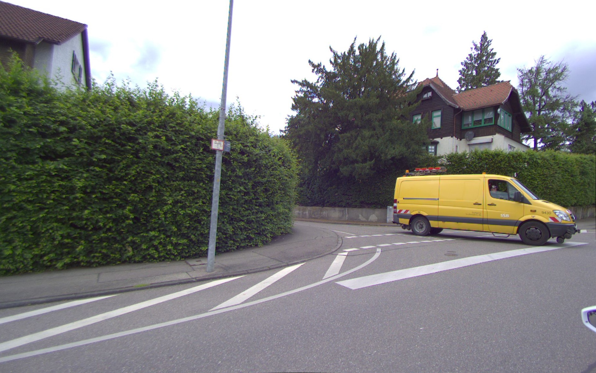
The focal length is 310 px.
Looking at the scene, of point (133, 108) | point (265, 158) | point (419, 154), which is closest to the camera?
point (133, 108)

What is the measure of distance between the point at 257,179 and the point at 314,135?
16.6 m

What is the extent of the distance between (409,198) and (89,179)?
10.8 m

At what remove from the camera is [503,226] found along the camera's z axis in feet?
34.0

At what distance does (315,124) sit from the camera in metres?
21.6

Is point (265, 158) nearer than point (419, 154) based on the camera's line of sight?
Yes

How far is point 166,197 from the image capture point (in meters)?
7.09

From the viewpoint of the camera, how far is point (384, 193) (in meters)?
23.0

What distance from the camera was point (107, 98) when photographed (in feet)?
24.1

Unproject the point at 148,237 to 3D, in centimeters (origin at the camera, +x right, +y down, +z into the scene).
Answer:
(-346, 107, 696)

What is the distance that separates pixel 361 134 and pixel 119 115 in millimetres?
15944

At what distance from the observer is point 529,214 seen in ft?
32.5

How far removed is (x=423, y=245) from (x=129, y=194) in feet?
26.3

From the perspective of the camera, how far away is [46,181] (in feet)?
20.1

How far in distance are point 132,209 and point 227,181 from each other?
2.26 m

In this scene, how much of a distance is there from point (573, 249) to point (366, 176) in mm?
15514

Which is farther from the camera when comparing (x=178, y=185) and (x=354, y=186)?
(x=354, y=186)

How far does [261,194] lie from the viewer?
9236 mm

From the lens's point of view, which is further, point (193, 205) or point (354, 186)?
point (354, 186)

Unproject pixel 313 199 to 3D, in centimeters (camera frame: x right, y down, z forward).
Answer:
(115, 91, 2702)

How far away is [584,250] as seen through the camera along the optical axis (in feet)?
27.5

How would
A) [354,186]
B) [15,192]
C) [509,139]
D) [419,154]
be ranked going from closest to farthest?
[15,192] < [419,154] < [354,186] < [509,139]

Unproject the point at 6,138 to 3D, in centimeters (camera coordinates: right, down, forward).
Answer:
(-566, -94, 590)
